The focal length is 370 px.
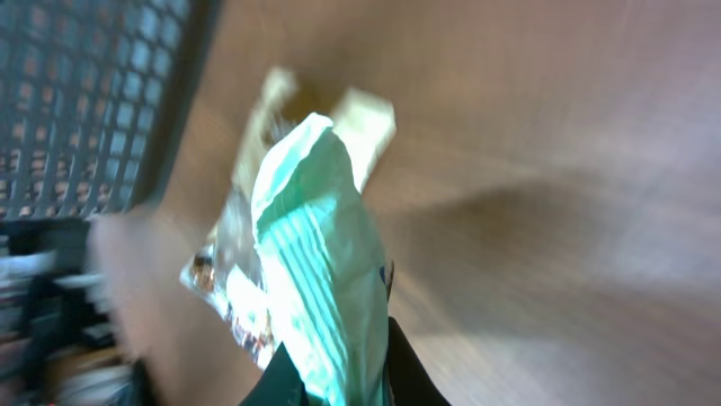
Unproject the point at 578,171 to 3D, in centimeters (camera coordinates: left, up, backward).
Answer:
(-10.7, 1.4, -17.5)

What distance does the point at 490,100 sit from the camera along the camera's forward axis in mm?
208

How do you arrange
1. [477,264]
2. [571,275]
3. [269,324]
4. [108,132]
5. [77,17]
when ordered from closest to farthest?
[571,275]
[477,264]
[269,324]
[77,17]
[108,132]

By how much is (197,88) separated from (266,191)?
46.4cm

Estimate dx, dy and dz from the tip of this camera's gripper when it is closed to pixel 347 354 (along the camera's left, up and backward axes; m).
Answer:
(0.002, 0.007, 0.029)

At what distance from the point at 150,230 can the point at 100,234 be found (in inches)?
10.13

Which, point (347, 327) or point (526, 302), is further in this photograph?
point (526, 302)

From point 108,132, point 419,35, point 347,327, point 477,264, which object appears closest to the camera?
point 347,327

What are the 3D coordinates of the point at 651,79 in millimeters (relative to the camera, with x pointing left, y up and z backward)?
(-130, 54, -160)

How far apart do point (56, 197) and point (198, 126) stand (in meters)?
0.181

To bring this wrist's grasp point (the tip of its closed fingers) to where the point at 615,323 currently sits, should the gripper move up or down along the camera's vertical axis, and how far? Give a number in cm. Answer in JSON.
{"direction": "down", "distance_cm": 1.9}

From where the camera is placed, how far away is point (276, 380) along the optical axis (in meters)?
0.062

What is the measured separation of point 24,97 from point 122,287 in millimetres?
347

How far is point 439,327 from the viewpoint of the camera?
21.6 cm

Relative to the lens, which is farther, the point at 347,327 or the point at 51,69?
the point at 51,69

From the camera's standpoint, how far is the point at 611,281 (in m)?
0.163

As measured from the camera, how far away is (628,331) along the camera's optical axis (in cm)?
15.7

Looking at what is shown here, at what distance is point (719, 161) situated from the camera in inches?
5.63

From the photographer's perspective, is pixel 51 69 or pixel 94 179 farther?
pixel 94 179

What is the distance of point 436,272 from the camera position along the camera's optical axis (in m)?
0.221

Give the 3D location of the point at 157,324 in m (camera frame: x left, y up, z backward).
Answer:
(0.271, -0.166, -0.491)

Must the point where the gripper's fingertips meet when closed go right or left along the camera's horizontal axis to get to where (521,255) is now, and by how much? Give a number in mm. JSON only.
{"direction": "right", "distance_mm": 85}

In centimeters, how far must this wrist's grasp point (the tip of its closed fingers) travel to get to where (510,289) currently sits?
12.7

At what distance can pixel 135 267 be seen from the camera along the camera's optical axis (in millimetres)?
562

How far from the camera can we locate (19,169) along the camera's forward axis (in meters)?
0.386

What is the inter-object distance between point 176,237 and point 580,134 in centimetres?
46.4

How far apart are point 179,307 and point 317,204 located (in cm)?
45.0
